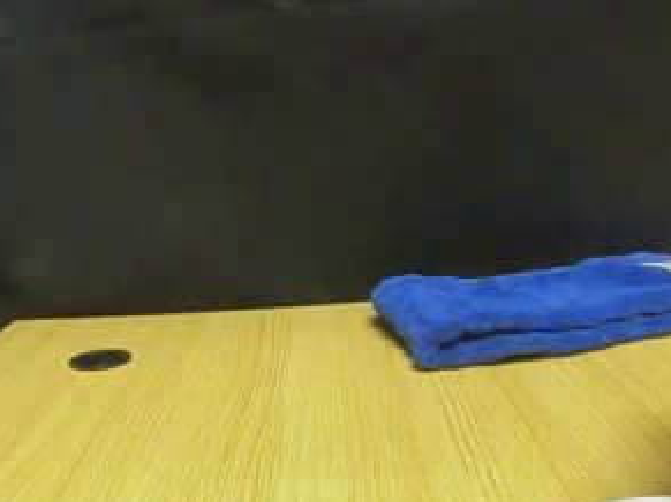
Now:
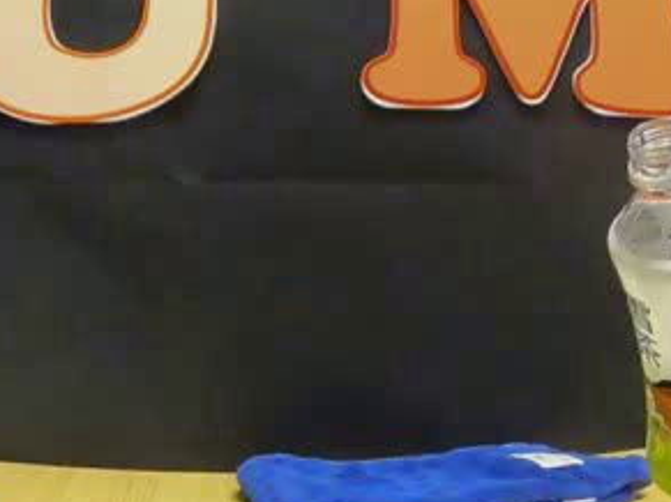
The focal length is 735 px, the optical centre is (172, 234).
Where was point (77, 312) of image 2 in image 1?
[194, 154]
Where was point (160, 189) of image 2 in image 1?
[261, 18]
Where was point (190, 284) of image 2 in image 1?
[305, 114]
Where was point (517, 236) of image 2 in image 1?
[623, 46]
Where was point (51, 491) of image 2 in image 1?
[186, 338]
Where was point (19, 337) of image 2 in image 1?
[138, 187]
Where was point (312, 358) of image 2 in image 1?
[436, 180]
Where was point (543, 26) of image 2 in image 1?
out of view
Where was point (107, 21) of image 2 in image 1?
out of view
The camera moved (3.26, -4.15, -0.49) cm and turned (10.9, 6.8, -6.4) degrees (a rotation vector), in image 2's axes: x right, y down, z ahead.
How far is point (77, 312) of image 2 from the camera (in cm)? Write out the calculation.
Same point in image 1: (194, 154)
Lens distortion: too large to triangulate
Estimated depth ≈ 72.0 cm
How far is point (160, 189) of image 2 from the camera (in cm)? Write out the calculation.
Same point in image 1: (261, 18)
Lens distortion: too large to triangulate
Estimated depth ≈ 70.4 cm
